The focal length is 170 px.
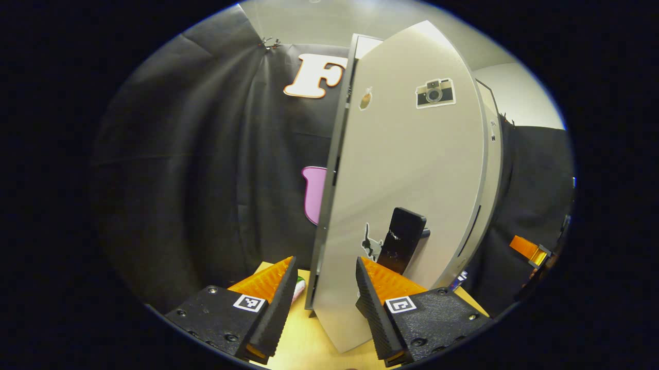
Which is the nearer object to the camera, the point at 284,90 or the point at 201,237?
the point at 201,237

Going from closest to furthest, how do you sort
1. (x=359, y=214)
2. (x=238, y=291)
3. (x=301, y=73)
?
(x=238, y=291) → (x=359, y=214) → (x=301, y=73)

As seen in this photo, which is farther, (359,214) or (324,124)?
(324,124)

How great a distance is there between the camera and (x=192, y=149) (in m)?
0.354

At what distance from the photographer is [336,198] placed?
311 mm

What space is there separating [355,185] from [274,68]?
80.2 centimetres

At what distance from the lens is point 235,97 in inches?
19.26

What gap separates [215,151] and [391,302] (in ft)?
2.048

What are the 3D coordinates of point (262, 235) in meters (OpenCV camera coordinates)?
(-0.332, 0.275, 0.738)

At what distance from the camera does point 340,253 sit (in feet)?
0.934

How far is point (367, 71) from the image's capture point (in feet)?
0.757

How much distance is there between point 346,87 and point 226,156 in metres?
0.495

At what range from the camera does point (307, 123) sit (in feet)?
2.067

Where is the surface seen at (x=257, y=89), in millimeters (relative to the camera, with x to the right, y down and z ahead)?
(-333, -512, 576)

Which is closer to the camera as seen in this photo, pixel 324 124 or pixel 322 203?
pixel 322 203

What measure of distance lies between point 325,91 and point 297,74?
7.39 inches

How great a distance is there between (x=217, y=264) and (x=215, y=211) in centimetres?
25.1

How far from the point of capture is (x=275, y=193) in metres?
0.695

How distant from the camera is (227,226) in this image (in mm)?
547

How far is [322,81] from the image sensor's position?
0.588 metres

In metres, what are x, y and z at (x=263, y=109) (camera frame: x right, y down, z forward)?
(-0.292, -0.386, 0.607)

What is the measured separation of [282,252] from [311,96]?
2.800 ft

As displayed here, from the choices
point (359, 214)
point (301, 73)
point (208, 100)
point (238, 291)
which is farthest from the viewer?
point (301, 73)
